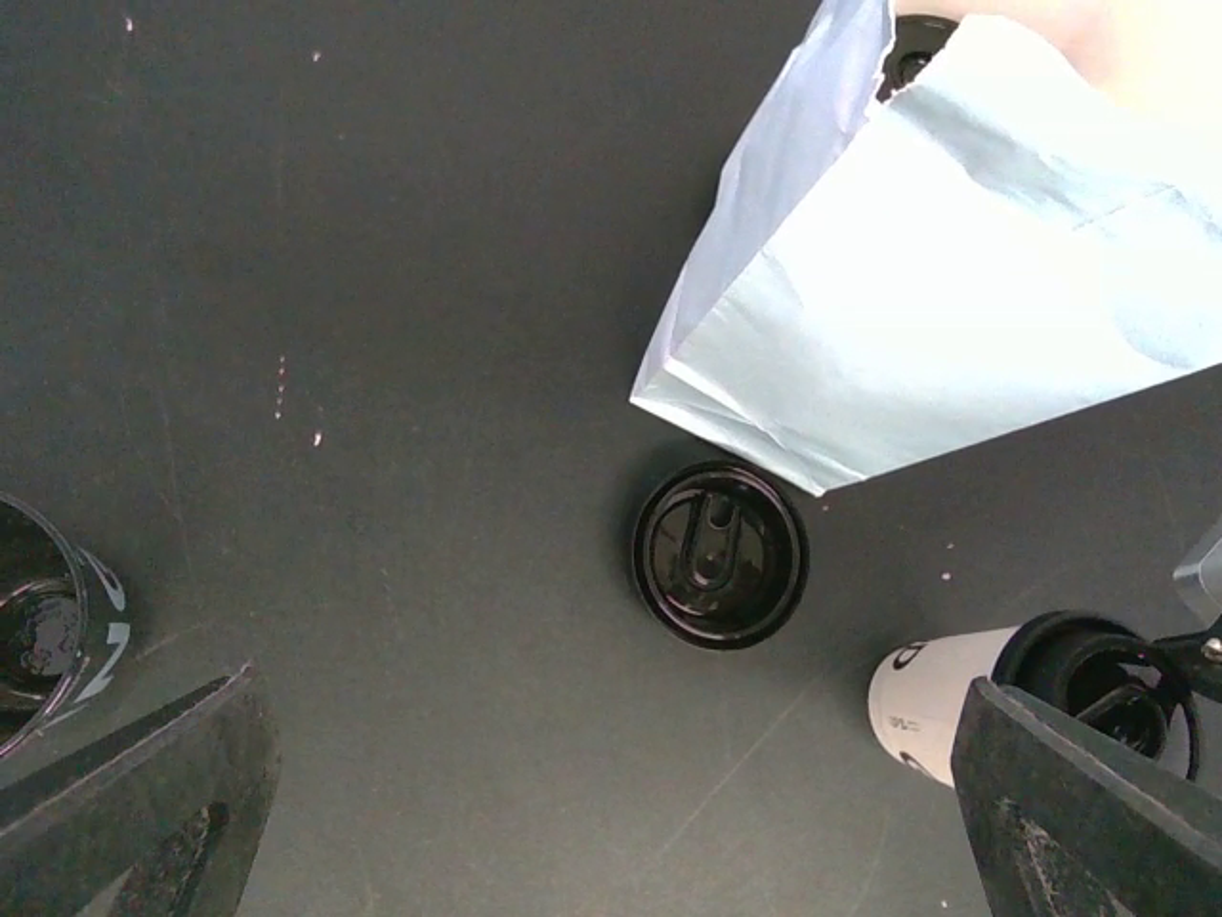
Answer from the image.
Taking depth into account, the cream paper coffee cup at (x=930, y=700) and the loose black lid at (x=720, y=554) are 11.4 cm apart.
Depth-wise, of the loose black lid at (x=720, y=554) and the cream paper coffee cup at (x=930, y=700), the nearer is the cream paper coffee cup.
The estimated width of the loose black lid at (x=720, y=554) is 8.9 cm.
